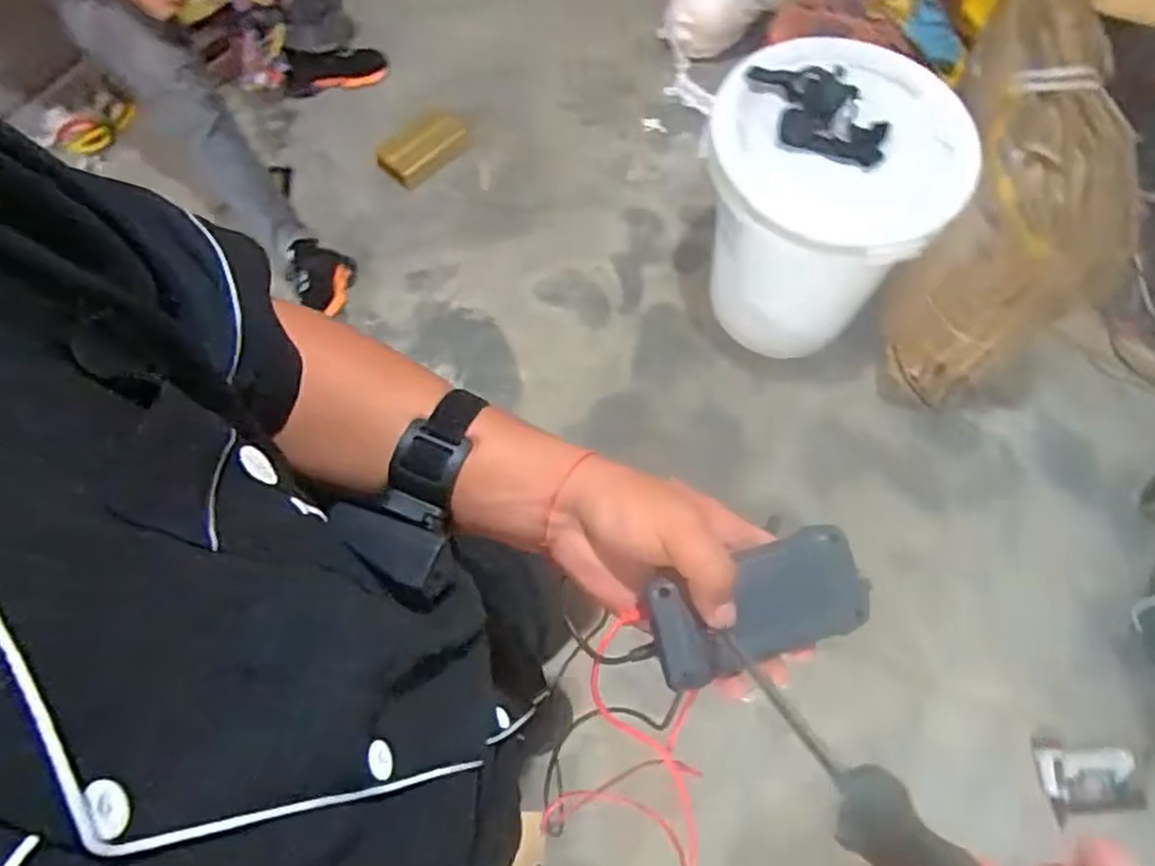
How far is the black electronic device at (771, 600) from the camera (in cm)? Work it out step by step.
Edge pixels: (654, 651), (864, 578)
Real span ~ 11.5 cm
Span in the image = sqrt((864 - 654)**2 + (651 - 578)**2) = 222 px
Focal length ~ 710 px
Distance = focal length * real span / span in the image = 710 * 11.5 / 222 = 36.8 cm
